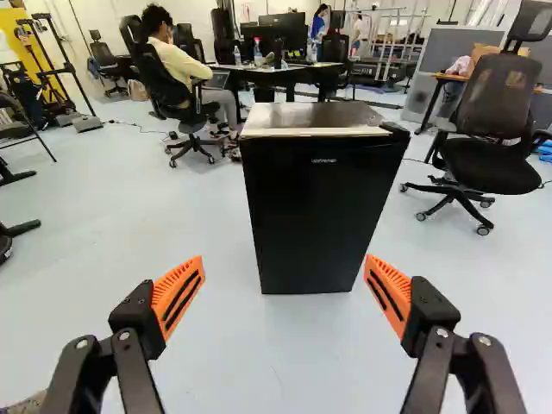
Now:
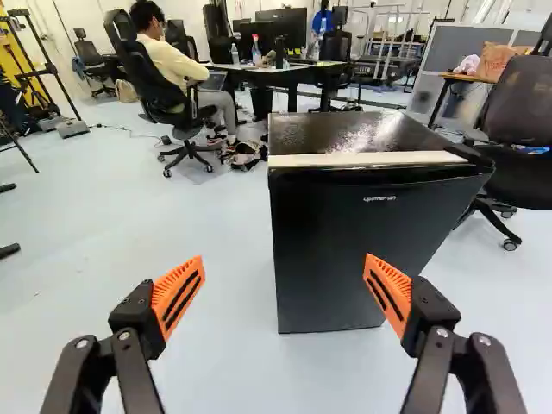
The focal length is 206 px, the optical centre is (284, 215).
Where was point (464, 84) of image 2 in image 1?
[456, 84]
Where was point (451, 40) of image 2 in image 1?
[446, 42]
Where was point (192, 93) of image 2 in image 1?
[197, 91]
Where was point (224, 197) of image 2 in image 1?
[224, 185]
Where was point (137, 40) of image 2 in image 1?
[148, 42]
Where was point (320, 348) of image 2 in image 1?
[297, 307]
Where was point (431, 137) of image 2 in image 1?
[374, 118]
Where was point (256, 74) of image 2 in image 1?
[257, 74]
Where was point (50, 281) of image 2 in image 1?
[68, 250]
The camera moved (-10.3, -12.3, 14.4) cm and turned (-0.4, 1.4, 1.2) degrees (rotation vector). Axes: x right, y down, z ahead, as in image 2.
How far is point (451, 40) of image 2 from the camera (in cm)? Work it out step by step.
Match in image 1: (446, 42)
Lens distortion: too large to triangulate
Estimated depth ≈ 242.1 cm
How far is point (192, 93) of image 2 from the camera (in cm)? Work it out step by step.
Match in image 1: (197, 91)
Lens distortion: small
Without the rotation = (197, 91) rotated by (0.4, -1.4, -1.2) degrees = (188, 90)
Shift in x = 188 − 192 = -4 px, too small to triangulate
Estimated depth ≈ 158.1 cm
